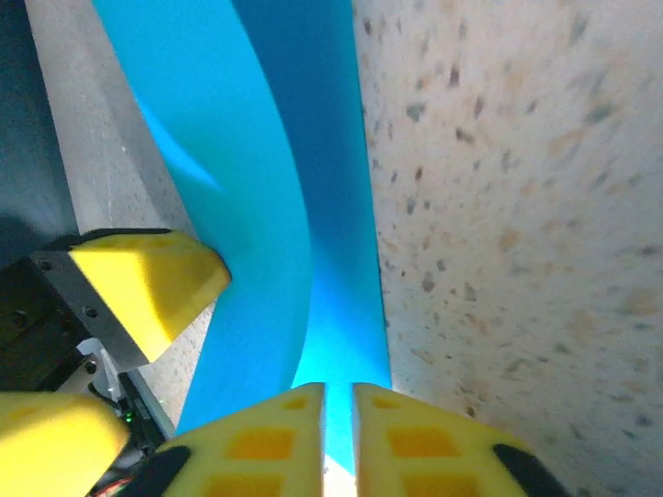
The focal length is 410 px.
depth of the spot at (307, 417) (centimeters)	7.4
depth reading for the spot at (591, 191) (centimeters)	5.7
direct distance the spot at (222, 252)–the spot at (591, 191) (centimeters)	13.0
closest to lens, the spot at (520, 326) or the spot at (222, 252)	spot at (520, 326)
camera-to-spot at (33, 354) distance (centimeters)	15.6
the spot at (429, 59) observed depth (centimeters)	7.3
